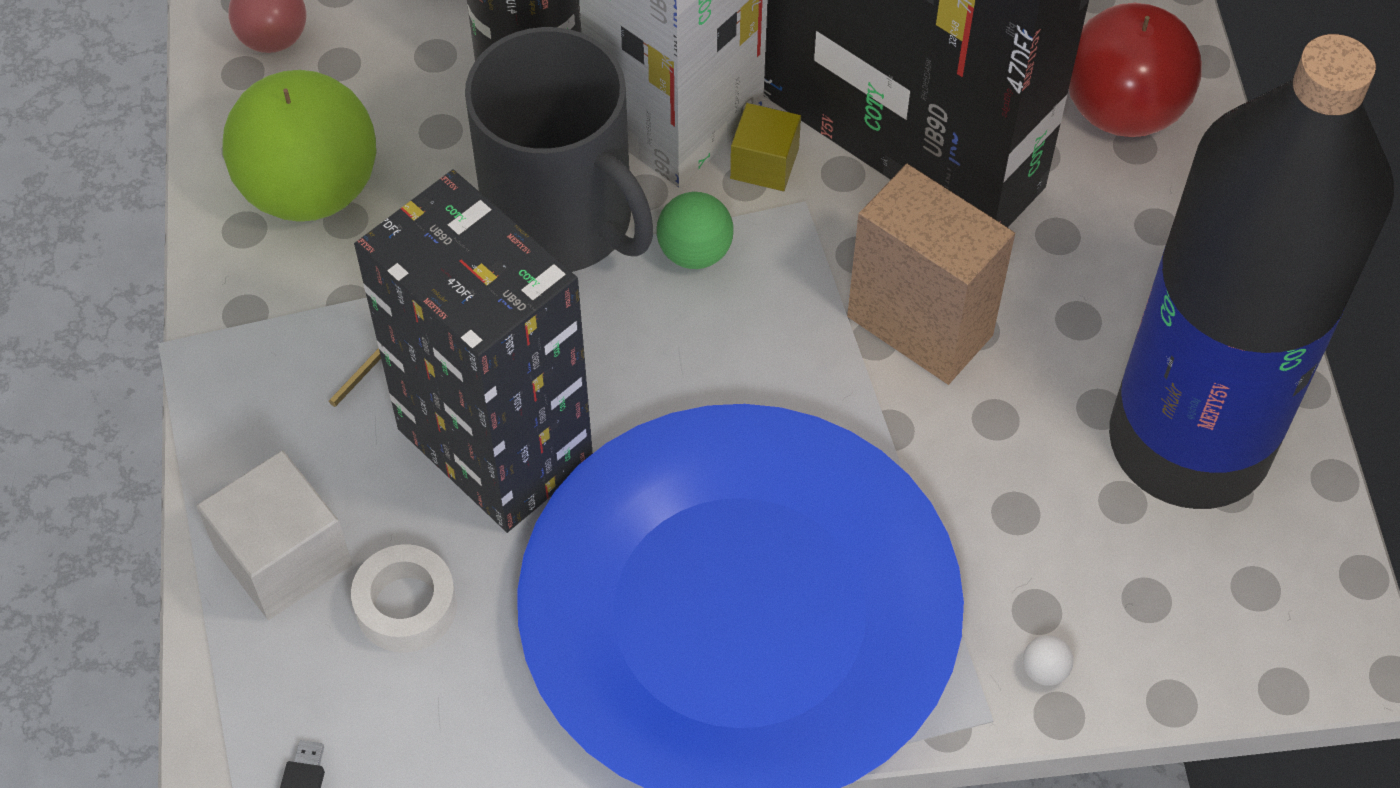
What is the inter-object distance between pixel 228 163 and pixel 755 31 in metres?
0.299

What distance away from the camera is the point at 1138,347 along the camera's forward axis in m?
1.088

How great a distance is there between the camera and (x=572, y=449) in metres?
1.124

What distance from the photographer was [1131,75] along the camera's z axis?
3.977 ft

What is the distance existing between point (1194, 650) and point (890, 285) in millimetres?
244

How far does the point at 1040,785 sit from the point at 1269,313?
0.972 metres

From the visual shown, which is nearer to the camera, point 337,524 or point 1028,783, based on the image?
point 337,524

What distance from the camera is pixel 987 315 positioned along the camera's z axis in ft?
3.806

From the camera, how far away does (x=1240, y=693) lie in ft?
3.572

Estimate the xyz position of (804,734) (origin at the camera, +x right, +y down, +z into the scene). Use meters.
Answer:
(0.051, 0.167, 1.067)

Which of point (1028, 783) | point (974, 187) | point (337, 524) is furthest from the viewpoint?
point (1028, 783)

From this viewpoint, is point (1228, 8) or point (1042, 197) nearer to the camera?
point (1042, 197)

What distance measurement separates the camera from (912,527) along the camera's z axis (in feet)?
3.663

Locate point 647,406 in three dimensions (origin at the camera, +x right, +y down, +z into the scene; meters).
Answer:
(-0.028, 0.007, 1.172)

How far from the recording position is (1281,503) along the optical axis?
3.753 feet

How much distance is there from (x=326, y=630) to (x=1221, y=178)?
1.620 feet

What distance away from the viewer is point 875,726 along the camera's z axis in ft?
3.484

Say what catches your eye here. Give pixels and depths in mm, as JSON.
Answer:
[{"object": "USB stick", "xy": [305, 767], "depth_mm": 1059}, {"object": "plate", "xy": [740, 602], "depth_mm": 1108}]
